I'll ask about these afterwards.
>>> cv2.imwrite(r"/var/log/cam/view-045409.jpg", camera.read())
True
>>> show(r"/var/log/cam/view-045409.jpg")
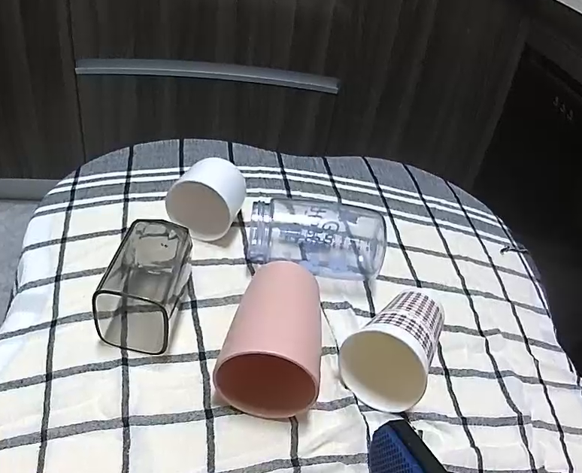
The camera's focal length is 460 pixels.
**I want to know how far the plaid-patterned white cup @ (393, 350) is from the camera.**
32.4 cm

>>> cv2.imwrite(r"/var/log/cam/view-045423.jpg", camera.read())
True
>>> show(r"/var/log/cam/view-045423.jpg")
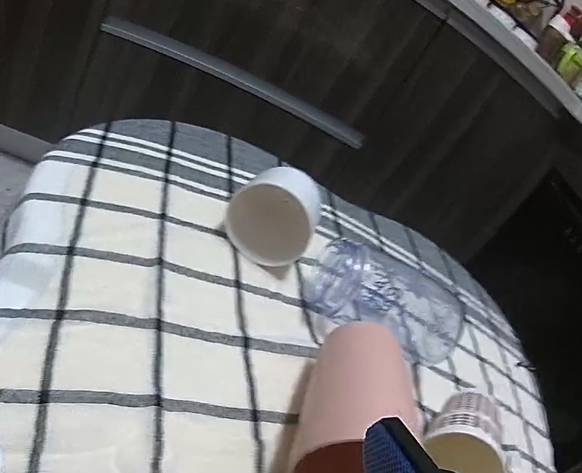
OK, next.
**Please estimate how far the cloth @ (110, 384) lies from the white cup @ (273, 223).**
17.8 cm

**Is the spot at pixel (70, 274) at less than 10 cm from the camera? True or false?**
False

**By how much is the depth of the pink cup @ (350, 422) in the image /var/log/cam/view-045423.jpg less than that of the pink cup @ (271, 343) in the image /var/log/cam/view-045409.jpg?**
7.8 cm

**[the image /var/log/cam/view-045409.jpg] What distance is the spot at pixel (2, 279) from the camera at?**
95.3 cm

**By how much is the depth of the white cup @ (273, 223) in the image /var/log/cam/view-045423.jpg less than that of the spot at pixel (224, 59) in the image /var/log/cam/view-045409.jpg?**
61.0 cm

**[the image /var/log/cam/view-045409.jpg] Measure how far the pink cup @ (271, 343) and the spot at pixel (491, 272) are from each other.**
34.1 cm

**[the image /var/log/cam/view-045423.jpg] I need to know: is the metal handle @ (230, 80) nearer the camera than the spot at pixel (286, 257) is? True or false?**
False

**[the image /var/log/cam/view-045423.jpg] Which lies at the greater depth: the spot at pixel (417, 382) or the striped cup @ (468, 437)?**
The spot at pixel (417, 382)

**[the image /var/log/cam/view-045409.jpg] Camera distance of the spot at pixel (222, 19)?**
90.0 cm

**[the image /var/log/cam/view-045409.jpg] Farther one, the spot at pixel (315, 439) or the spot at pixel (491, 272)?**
The spot at pixel (491, 272)

